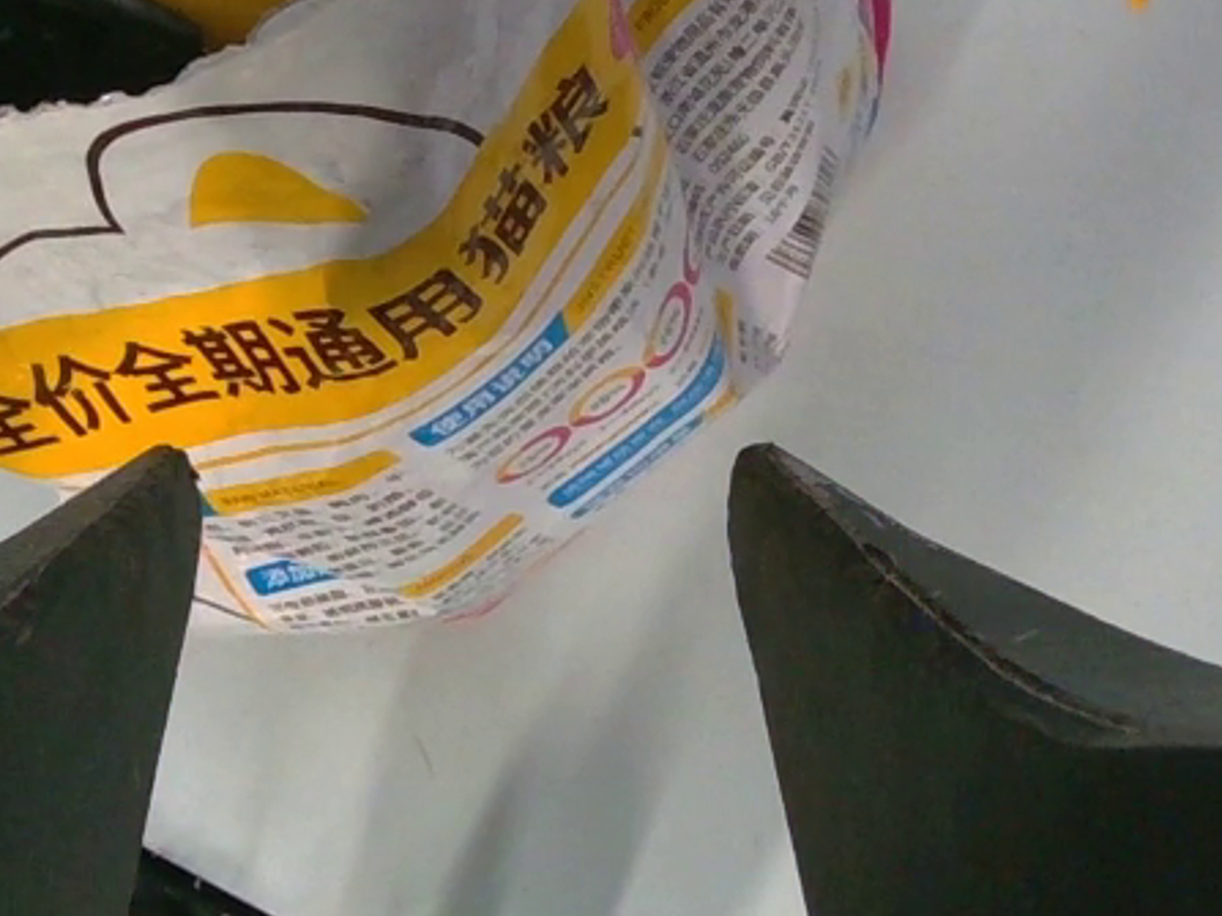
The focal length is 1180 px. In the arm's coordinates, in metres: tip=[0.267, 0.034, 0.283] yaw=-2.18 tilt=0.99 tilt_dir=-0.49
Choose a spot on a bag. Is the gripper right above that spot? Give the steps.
Bag: at (400, 263)
Going straight down, the gripper lands at: (543, 459)
Error right in the image: about -0.009 m
Error up in the image: about 0.028 m
Image right, in the arm's axes = (cos(yaw), sin(yaw)) = (cos(-2.18), sin(-2.18)) = (-0.572, -0.820)
Image up, in the arm's axes = (-sin(yaw), cos(yaw)) = (0.820, -0.572)
Move = error right * image right + error up * image up = -0.009 * (-0.572, -0.820) + 0.028 * (0.820, -0.572) = (0.028, -0.009) m
Goal = tip + move = (0.267, 0.034) + (0.028, -0.009) = (0.295, 0.025) m
Distance to move = sqrt(0.028^2 + (-0.009)^2) = 0.029 m
Lined up (within 0.02 m)? 0.029 >= 0.02, so no
